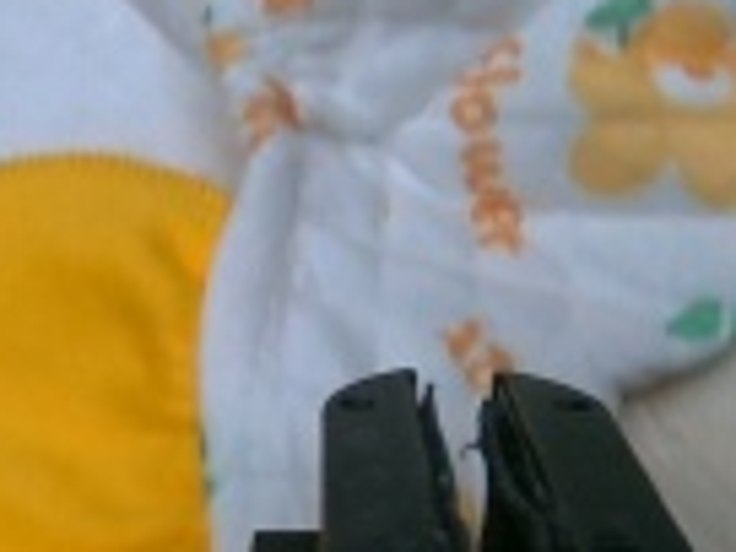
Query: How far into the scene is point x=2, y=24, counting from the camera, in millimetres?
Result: Roughly 165 millimetres.
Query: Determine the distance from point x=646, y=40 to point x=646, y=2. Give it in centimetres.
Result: Roughly 0.5 centimetres.
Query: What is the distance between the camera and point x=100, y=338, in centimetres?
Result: Roughly 13.8 centimetres.
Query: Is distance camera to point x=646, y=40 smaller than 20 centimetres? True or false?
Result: True.
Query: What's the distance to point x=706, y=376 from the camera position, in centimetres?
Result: Roughly 13.8 centimetres.
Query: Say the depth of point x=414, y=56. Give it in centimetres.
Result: Roughly 15.2 centimetres.
